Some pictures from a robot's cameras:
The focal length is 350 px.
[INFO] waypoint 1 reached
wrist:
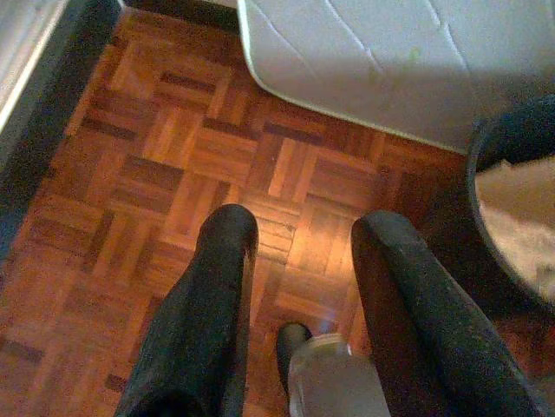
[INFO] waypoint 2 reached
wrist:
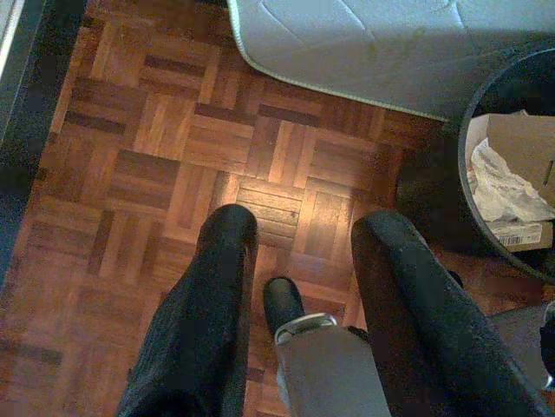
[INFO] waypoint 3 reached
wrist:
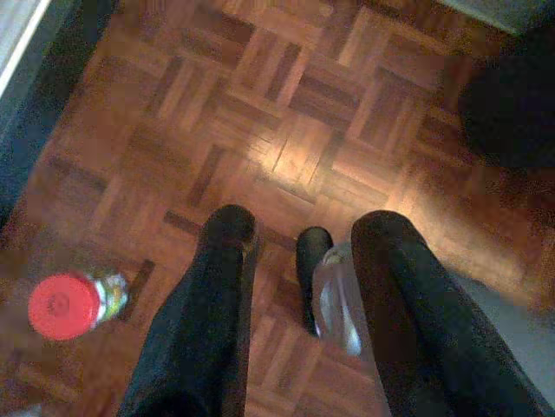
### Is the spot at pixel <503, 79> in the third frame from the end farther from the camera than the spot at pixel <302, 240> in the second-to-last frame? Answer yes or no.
No

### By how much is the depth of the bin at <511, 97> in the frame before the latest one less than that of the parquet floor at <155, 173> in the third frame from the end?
177 millimetres

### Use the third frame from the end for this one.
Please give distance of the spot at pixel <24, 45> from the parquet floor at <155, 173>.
Approximately 302 millimetres

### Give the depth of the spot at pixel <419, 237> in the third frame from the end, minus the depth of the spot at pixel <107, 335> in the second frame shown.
-527 millimetres

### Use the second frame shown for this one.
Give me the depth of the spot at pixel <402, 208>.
Approximately 652 millimetres

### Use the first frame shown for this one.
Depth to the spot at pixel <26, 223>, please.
Approximately 645 millimetres

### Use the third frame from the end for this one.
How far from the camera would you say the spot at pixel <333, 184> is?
Approximately 668 millimetres

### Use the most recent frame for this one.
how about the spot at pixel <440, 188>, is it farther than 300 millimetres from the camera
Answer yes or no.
Yes

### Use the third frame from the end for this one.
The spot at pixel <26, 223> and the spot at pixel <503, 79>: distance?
Approximately 803 millimetres

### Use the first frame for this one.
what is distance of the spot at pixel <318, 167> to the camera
Approximately 674 millimetres

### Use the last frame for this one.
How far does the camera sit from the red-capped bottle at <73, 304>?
Approximately 480 millimetres

